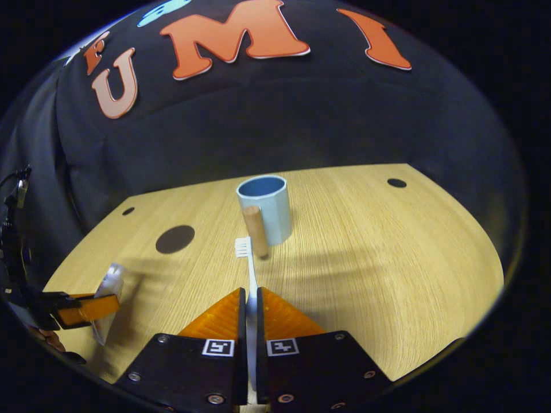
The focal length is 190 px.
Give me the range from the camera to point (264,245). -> 23.3cm
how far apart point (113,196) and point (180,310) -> 71.8cm
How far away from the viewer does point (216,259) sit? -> 26.1cm
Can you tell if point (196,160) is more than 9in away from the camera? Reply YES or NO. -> YES
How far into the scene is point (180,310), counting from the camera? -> 17.8cm
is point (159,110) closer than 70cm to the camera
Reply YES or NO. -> YES
